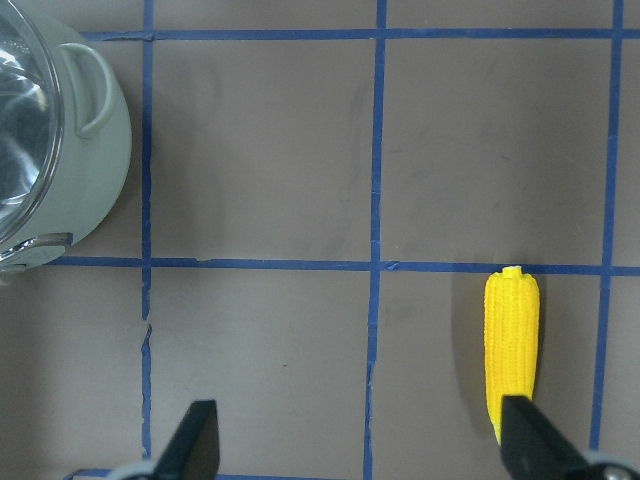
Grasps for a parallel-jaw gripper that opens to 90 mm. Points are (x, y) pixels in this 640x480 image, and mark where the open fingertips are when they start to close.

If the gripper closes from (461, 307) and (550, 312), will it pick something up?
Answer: Yes

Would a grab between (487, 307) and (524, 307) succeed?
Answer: No

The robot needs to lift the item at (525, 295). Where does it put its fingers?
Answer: [[471, 341], [539, 343]]

